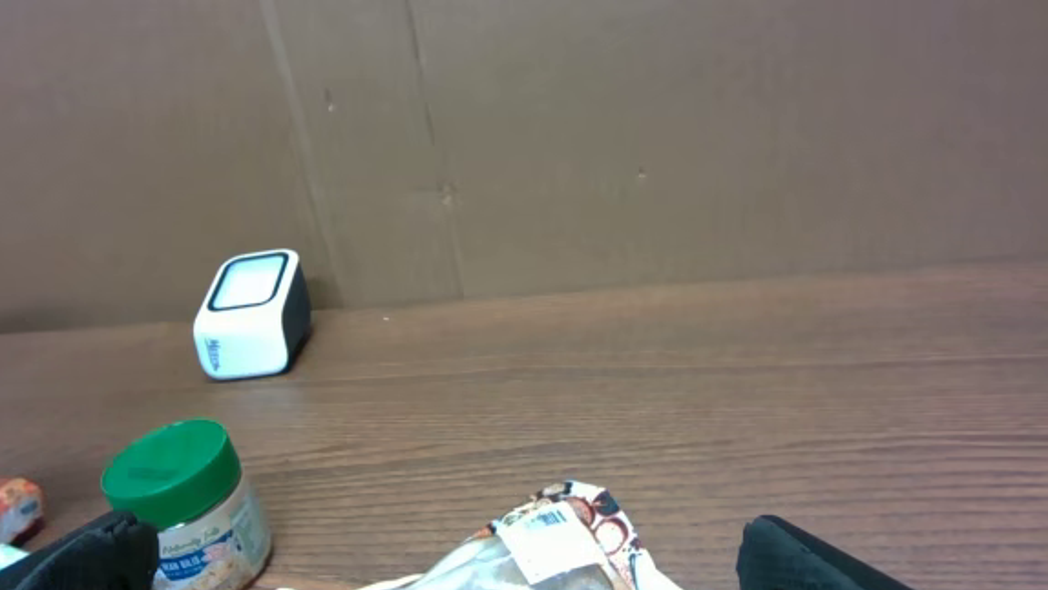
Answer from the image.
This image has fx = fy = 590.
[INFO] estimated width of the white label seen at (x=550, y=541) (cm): 4
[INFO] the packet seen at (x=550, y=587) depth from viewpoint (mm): 261
